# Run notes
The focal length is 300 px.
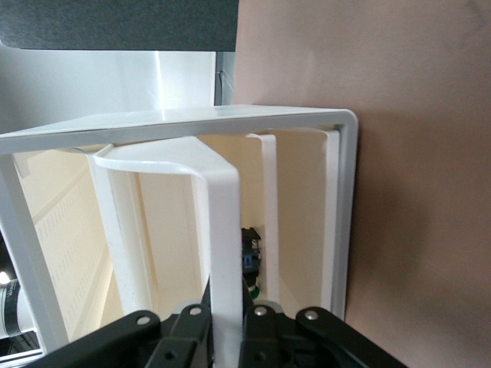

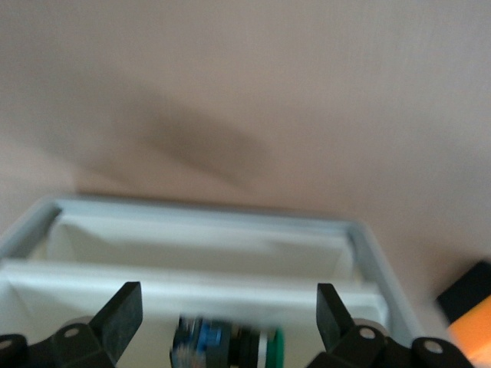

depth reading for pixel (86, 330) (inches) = 4.1
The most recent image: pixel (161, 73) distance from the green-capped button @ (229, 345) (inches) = 7.6
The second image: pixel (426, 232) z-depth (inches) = 10.9
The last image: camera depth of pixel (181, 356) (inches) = 7.6
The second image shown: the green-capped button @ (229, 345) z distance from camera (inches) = 7.7
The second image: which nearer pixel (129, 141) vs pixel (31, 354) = pixel (31, 354)
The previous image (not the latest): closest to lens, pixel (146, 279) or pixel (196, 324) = pixel (196, 324)
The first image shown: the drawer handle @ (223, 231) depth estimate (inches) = 4.6
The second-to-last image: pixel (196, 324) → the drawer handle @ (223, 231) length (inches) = 1.4
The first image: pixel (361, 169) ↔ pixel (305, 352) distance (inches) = 8.3
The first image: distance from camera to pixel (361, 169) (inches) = 11.1
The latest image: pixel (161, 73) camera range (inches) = 8.2
